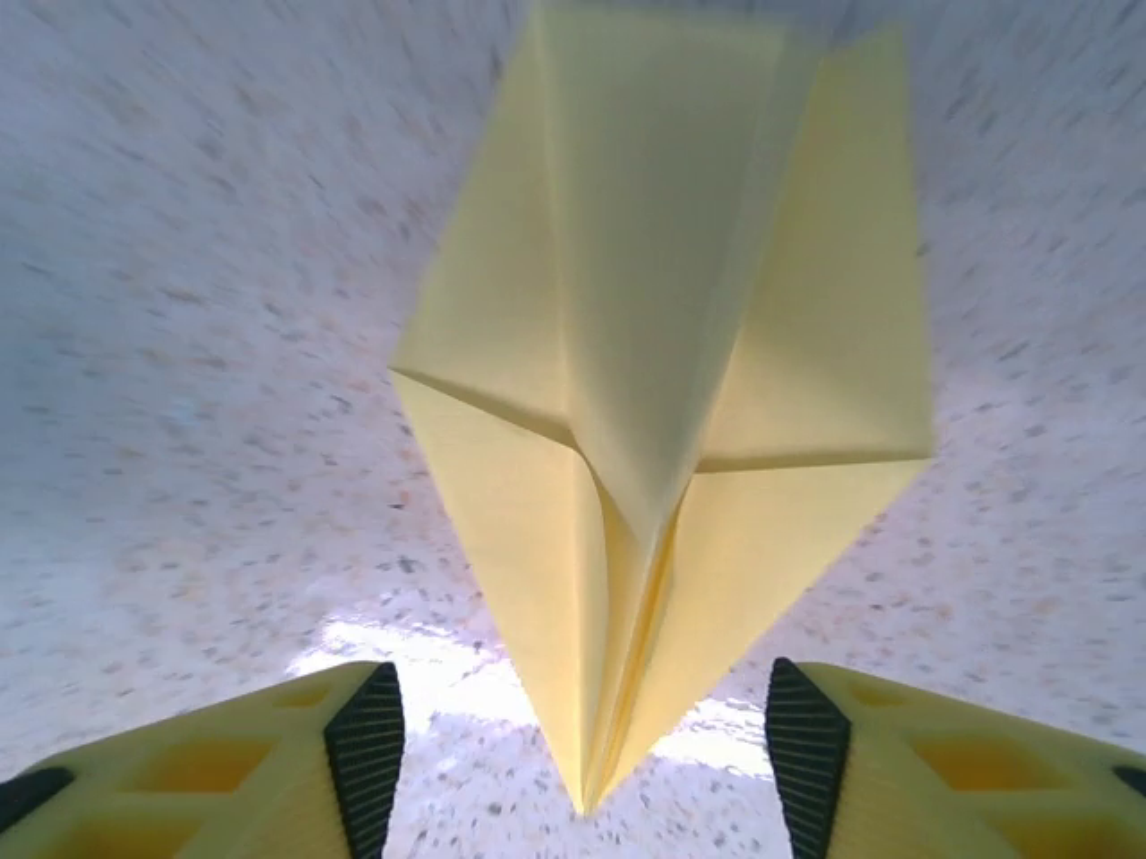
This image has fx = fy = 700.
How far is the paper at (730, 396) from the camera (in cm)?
16.8
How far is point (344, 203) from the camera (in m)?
0.176
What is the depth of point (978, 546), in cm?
17.6
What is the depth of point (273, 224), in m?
0.178
